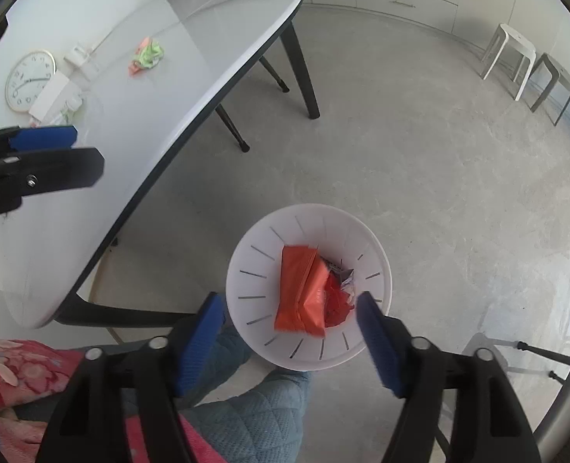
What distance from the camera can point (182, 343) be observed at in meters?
0.076

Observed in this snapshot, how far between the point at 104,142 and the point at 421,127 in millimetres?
1147

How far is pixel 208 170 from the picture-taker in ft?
3.469

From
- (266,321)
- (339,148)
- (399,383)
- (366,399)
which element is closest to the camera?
(399,383)

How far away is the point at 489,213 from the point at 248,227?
1.041 meters

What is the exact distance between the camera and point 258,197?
968 mm

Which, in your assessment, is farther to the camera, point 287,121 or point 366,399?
point 287,121

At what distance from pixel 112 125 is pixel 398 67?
1.419 meters

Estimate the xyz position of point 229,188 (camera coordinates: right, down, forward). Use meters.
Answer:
(-0.240, -0.186, 1.008)

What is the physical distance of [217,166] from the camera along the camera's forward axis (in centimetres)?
105.2

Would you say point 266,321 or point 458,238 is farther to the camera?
point 458,238

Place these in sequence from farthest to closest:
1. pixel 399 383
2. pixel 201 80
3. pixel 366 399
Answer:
pixel 366 399, pixel 201 80, pixel 399 383

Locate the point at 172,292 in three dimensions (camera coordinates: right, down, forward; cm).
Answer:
(-49.8, 26.9, 95.1)

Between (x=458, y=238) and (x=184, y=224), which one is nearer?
(x=458, y=238)

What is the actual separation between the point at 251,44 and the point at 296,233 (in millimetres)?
325

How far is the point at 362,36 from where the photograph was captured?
1.133 m

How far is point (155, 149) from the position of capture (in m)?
0.173

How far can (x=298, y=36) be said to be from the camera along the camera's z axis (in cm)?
123.1

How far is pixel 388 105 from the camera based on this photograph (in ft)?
3.140

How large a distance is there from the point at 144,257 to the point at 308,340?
956mm

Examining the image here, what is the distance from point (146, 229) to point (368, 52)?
1.605m

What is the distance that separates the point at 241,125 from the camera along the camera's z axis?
1.085 meters

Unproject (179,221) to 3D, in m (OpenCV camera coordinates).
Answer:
(-0.483, -0.048, 1.027)
